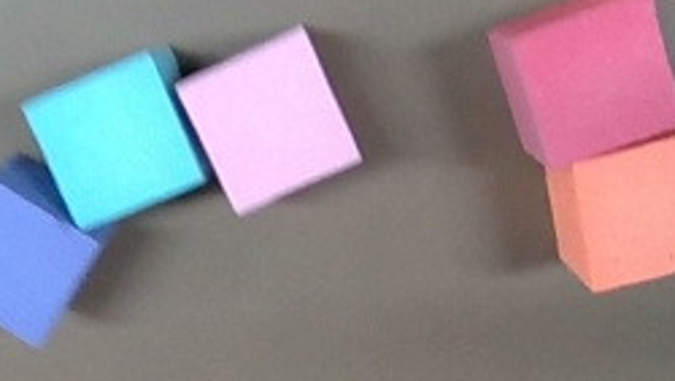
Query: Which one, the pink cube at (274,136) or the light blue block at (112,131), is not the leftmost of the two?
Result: the pink cube
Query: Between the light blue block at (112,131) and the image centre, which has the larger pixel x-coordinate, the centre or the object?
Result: the centre
